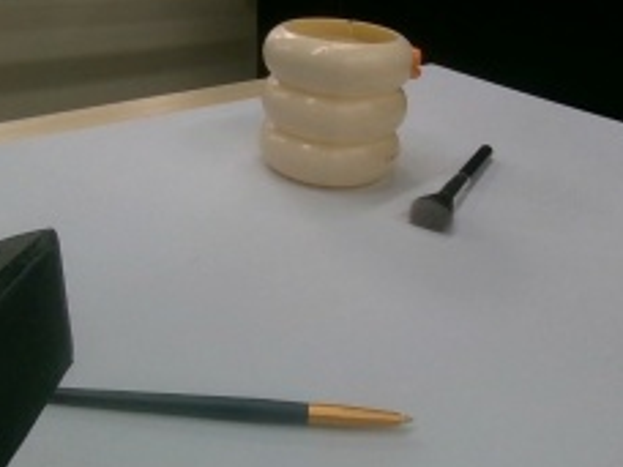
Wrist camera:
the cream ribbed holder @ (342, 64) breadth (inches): 3.7
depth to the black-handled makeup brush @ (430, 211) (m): 0.368
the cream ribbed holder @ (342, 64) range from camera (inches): 14.3
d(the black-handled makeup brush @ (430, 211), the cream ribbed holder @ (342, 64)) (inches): 4.2
